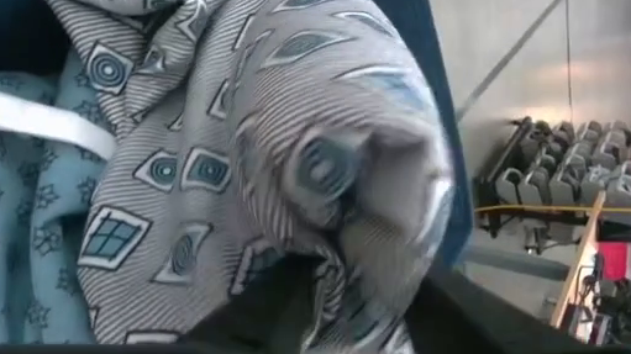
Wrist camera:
Compared with the point at x=536, y=90, is the point at x=627, y=325 farther from the camera? Reply YES or NO.
NO
Tell which is farther away: the point at x=578, y=173 or the point at x=303, y=258.
the point at x=578, y=173
In the actual world, the point at x=627, y=325 is how far from the point at x=578, y=173? Answer in m.
about 0.86 metres
